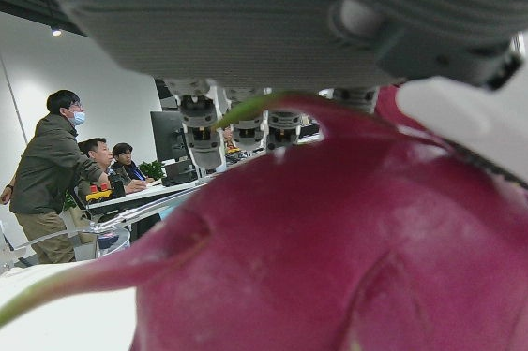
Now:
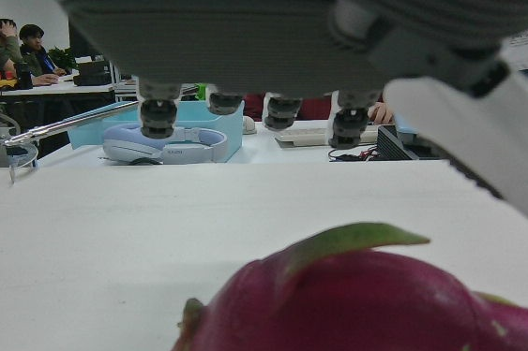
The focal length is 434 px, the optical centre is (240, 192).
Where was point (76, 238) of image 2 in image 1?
hidden
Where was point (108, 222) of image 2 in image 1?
hidden
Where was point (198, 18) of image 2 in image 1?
on the gripper
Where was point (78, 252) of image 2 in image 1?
hidden
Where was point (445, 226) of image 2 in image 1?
out of view
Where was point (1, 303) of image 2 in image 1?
out of view
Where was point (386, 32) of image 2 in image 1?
on the gripper
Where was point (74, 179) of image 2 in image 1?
hidden
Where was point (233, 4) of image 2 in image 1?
on the gripper
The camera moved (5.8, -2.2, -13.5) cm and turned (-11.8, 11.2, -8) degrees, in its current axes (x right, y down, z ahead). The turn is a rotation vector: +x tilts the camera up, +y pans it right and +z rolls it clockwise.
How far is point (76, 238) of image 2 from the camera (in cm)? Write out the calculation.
In image 1: hidden, so can't triangulate
Estimated depth ≈ 40.1 cm
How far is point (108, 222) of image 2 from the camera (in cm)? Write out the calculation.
In image 1: hidden, so can't triangulate
Estimated depth ≈ 43.2 cm
